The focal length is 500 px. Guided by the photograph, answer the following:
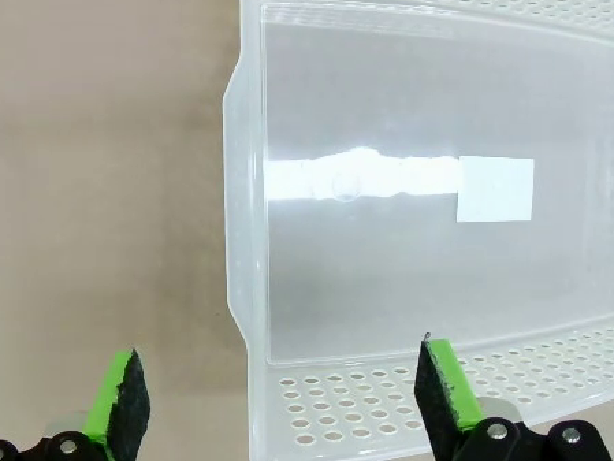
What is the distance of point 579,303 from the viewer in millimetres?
283

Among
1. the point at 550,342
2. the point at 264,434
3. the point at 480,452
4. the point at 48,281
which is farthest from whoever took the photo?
the point at 550,342

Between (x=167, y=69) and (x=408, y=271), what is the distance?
15.7 cm

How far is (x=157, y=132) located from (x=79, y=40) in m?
0.06

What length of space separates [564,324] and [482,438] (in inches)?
9.03

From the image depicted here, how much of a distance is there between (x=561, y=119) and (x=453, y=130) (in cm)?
7.6

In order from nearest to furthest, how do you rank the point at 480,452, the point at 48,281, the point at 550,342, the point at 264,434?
the point at 480,452, the point at 264,434, the point at 48,281, the point at 550,342

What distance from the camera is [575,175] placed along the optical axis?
10.57 inches

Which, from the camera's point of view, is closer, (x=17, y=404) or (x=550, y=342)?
(x=17, y=404)

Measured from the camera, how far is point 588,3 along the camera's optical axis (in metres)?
0.21

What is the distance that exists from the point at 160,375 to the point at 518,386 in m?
0.18

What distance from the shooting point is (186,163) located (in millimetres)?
225

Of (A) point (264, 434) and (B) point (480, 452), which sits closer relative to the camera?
(B) point (480, 452)

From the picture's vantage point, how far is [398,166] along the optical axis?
0.24 meters

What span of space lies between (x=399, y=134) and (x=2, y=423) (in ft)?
0.88

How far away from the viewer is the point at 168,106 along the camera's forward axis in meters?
0.22

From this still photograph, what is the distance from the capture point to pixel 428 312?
0.26 meters

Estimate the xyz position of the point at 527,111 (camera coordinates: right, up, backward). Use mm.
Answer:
(125, 65, -255)

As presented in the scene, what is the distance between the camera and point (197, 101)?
0.728 feet

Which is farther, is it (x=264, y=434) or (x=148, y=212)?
(x=148, y=212)

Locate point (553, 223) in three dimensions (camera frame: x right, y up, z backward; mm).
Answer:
(146, 3, -270)

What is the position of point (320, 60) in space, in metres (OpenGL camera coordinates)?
(0.007, 0.081, -0.230)

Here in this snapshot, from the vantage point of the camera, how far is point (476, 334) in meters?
0.27
